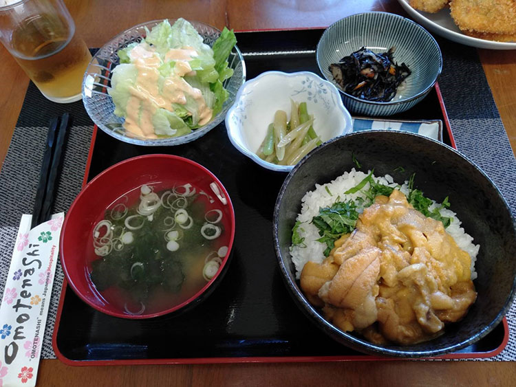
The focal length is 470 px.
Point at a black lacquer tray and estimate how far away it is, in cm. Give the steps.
Pixel: (252, 262)
Endpoints: (156, 362), (321, 32)
Size in the image = √((321 - 156)² + (362 - 32)²) = 369 px
True size ≈ 26.2 cm
Distance = focal length × true size / size in the image = 470 × 26.2 / 369 = 33.4 cm
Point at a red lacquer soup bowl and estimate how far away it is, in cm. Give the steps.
Pixel: (148, 237)
Endpoints: (68, 282), (226, 192)
Size in the image = √((226 - 68)² + (282 - 192)²) = 182 px
True size ≈ 13.2 cm
Distance = focal length × true size / size in the image = 470 × 13.2 / 182 = 34.1 cm
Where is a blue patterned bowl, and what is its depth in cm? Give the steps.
Pixel: (276, 99)
Endpoints: (226, 121), (340, 99)
Size in the image = √((340 - 226)² + (121 - 99)²) = 116 px
True size ≈ 9.6 cm
Distance = focal length × true size / size in the image = 470 × 9.6 / 116 = 38.9 cm
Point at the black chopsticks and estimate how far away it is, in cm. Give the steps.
Pixel: (50, 169)
Endpoints: (34, 227), (62, 114)
Size in the image = √((62 - 34)² + (227 - 114)²) = 116 px
True size ≈ 9.8 cm
Distance = focal length × true size / size in the image = 470 × 9.8 / 116 = 39.7 cm
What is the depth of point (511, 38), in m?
0.441
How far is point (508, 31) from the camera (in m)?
0.436
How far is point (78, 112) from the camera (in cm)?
43.0
